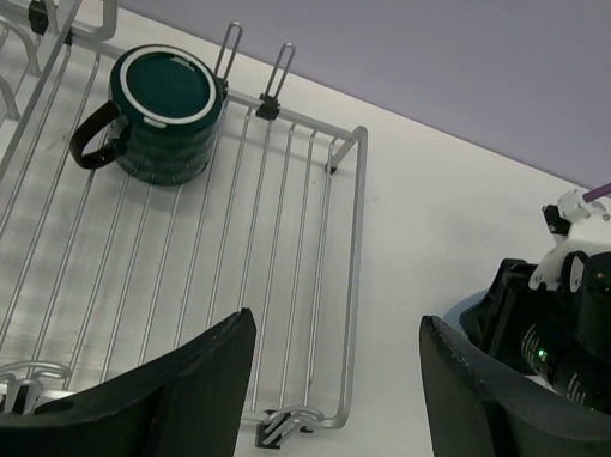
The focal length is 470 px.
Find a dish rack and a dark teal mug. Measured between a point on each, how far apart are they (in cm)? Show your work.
Dish rack: pixel (104, 269), depth ≈ 41.7 cm
Dark teal mug: pixel (159, 115), depth ≈ 34.6 cm
Difference across the image ≈ 14.0 cm
Depth difference = 41.7 − 34.6 = 7.1 cm
Total distance = √(difference across the image² + depth difference²) = √(14.0² + 7.1²) = 15.7 cm
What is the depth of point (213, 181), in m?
0.492
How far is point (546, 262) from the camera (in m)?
0.366
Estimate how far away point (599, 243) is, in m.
0.349
